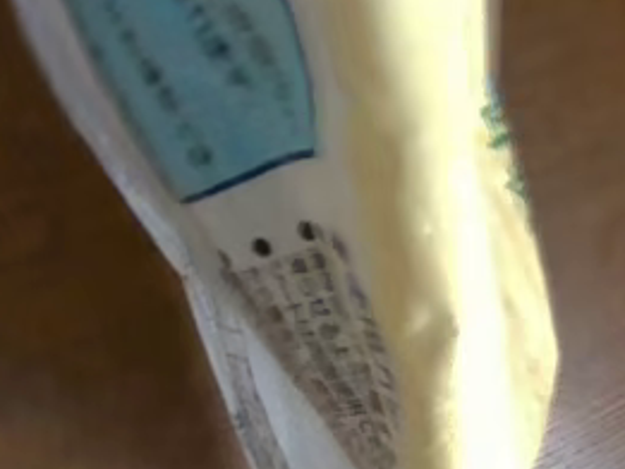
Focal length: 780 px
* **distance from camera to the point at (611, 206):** 251 millimeters
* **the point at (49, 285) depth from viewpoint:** 189 millimeters
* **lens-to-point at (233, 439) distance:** 207 millimeters
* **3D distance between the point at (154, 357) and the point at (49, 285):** 30 millimeters
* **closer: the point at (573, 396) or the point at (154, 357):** The point at (154, 357)
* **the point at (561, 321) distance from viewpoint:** 246 millimeters
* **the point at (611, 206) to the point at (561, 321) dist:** 43 millimeters
